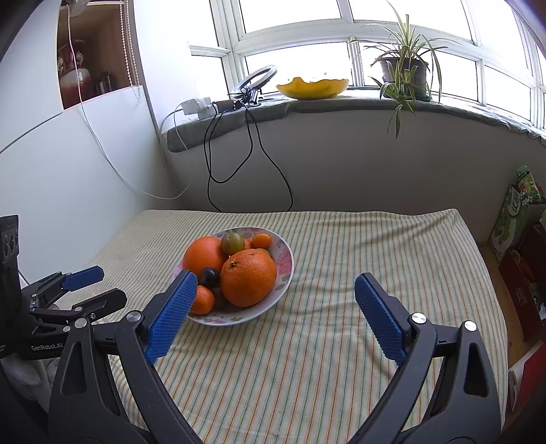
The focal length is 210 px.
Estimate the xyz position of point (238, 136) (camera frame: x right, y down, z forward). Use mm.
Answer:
(-96, -213, 533)

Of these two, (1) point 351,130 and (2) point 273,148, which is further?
(2) point 273,148

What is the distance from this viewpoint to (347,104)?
0.417 metres

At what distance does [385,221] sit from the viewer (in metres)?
0.323

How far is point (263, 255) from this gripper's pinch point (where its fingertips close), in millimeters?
113

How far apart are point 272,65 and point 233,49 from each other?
1.464 ft

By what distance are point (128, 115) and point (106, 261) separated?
1.430 feet

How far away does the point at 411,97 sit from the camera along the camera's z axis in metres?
0.284

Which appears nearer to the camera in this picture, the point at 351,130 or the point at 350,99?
the point at 350,99

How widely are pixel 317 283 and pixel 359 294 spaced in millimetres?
168

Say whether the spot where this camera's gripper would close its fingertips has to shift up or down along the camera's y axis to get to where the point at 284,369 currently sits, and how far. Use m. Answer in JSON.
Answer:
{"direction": "down", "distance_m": 0.122}

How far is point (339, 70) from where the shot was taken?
956 mm

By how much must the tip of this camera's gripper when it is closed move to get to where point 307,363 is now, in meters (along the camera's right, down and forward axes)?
(0.033, 0.115, 0.046)

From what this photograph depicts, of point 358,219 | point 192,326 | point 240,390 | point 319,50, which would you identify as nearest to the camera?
point 240,390

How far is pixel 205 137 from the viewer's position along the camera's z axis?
1.792 feet

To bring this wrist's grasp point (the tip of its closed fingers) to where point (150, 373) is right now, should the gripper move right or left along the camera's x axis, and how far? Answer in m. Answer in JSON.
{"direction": "left", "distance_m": 0.038}

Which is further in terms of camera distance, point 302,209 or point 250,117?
point 302,209

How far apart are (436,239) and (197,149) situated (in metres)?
0.642

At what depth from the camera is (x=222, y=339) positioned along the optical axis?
213 mm

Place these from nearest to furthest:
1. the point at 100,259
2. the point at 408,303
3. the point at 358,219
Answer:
the point at 408,303 → the point at 358,219 → the point at 100,259

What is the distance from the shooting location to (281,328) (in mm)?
218

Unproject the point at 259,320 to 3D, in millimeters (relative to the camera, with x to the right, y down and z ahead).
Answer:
(-17, 126, 231)

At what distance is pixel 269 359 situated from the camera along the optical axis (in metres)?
0.186

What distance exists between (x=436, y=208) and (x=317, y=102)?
453 millimetres

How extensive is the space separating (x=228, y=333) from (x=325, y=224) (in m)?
0.236

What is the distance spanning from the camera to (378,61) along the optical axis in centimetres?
32.8

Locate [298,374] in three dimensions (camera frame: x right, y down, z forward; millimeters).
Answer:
(25, 160, 166)
